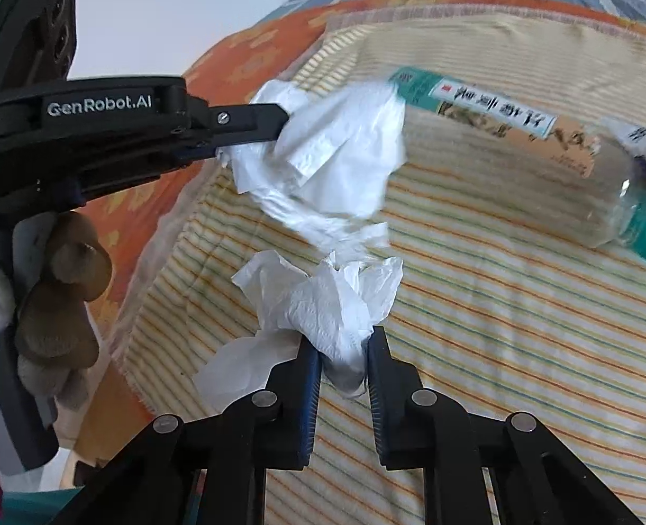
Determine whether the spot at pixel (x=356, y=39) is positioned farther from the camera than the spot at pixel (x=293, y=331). yes
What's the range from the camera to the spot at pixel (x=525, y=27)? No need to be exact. 21 cm
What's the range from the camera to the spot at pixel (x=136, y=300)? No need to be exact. 26 cm
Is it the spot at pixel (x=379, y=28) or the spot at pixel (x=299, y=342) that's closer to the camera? the spot at pixel (x=299, y=342)
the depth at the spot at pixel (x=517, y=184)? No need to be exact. 15 cm
